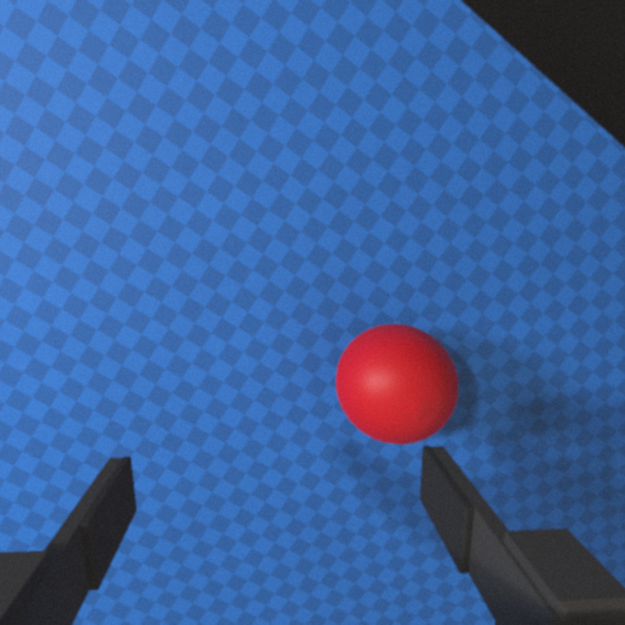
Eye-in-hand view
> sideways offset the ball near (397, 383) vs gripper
right 59 millimeters
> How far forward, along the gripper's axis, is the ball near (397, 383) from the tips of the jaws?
64 millimeters
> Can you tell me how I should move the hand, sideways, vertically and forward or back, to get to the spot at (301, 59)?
right 15 millimeters, up 171 millimeters and forward 128 millimeters
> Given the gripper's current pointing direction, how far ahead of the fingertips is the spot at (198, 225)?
124 millimeters
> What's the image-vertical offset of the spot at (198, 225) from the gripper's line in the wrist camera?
up 81 millimeters
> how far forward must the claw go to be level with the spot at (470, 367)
131 millimeters
